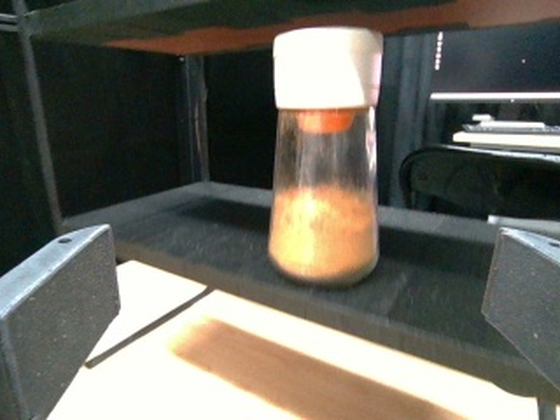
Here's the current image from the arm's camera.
shallower of the point at (429,170) and the point at (329,277)	The point at (329,277)
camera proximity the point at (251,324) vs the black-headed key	Not in the image
the point at (440,368) camera depth	30.7 centimetres
